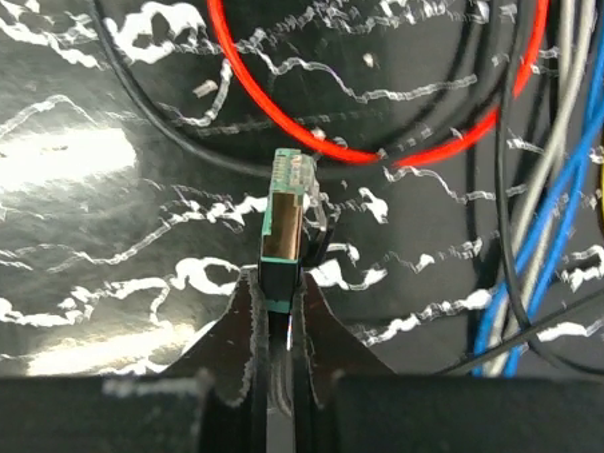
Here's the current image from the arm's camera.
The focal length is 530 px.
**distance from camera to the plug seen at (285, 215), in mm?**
That's 102 mm.

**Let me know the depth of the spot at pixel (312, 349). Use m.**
Approximately 0.089 m.

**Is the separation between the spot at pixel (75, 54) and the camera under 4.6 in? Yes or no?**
no

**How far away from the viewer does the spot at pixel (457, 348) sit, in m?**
The depth is 0.343 m.

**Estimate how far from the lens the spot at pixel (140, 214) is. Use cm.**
The spot at pixel (140, 214) sits about 27.1 cm away.

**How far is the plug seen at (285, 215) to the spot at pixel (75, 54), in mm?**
Somewhere around 195 mm.

